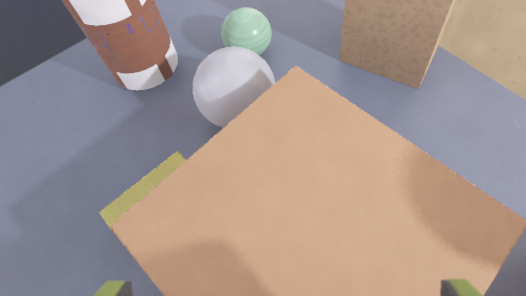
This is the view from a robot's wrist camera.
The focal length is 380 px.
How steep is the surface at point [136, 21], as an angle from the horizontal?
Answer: 90°
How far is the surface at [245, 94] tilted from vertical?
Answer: 39°
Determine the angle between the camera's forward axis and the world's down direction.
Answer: 29°
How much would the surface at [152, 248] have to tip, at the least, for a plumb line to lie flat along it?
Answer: 90°
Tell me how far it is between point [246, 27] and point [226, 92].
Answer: 3 inches
